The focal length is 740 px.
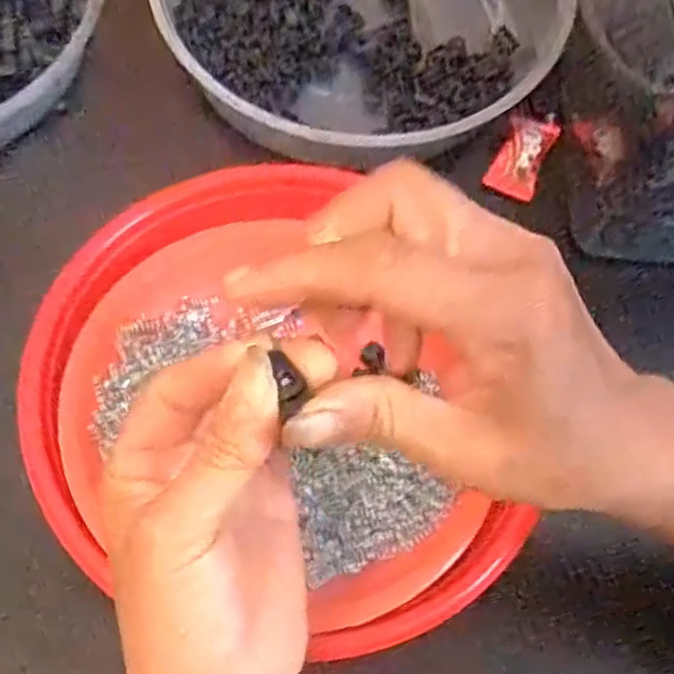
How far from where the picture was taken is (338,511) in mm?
326

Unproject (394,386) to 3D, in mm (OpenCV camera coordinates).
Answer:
(15, 16, 209)

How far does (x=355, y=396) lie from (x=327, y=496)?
136mm

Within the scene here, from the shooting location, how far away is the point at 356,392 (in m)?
0.205

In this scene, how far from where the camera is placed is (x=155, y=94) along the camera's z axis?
522mm

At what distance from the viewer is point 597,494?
8.91 inches

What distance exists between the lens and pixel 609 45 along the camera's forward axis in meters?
0.442

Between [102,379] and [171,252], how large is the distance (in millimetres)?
70

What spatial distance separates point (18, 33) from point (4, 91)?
0.124 ft

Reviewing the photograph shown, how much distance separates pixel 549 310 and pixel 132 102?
1.290 feet

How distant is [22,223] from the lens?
493 mm

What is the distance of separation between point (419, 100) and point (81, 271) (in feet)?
0.711

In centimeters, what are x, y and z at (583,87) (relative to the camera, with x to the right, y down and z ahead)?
(12.9, -12.6, 45.7)

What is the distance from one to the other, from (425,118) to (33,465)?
11.19 inches

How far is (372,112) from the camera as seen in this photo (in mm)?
457

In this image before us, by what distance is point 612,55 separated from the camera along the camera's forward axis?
1.448 feet

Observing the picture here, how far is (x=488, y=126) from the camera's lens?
447mm

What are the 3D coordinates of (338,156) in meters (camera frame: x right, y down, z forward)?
(-0.002, -0.089, 0.426)

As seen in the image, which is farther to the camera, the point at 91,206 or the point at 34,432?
the point at 91,206
